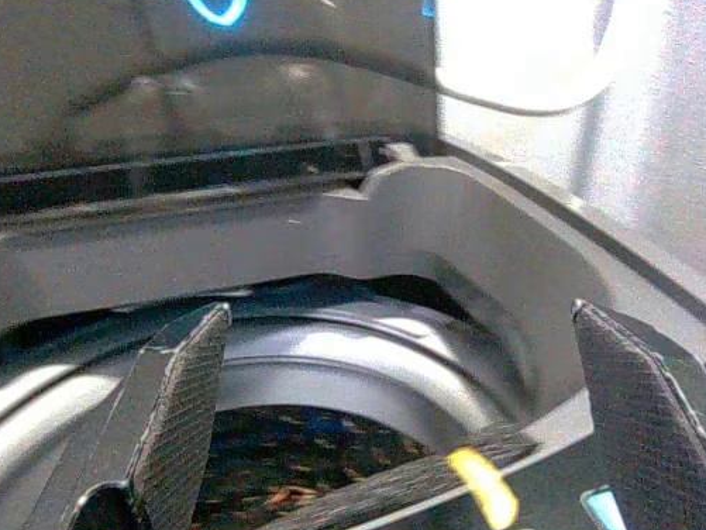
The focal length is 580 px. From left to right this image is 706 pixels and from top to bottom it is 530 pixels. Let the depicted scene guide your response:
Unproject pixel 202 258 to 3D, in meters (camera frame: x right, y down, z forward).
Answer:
(-0.115, -0.005, 0.434)

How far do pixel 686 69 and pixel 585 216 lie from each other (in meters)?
0.453

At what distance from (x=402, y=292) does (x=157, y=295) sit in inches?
7.70

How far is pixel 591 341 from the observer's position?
105mm

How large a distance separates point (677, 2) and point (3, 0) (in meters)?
0.646

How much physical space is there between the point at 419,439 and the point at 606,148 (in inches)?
17.16

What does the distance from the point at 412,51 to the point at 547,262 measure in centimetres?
20.3

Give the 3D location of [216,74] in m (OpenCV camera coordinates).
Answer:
(-0.096, -0.134, 0.396)

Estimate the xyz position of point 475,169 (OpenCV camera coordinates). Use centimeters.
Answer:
(8.5, -6.6, 40.1)

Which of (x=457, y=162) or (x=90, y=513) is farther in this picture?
(x=457, y=162)

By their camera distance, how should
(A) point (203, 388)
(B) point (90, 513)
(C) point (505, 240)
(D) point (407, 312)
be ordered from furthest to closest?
(D) point (407, 312)
(C) point (505, 240)
(A) point (203, 388)
(B) point (90, 513)

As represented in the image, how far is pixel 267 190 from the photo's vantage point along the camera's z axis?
0.429m

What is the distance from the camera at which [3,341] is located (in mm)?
425

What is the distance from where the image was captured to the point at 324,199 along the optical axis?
0.433m

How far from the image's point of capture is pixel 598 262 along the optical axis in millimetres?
281

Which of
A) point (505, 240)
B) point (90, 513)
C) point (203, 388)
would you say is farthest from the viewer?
point (505, 240)

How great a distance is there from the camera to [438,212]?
415 mm

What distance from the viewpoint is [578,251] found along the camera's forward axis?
0.958 ft

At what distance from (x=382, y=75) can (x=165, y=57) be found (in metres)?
0.158

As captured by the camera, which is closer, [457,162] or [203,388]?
[203,388]

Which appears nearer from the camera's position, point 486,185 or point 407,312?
point 486,185

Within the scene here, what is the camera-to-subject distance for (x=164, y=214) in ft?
1.348

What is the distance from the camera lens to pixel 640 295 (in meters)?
0.254
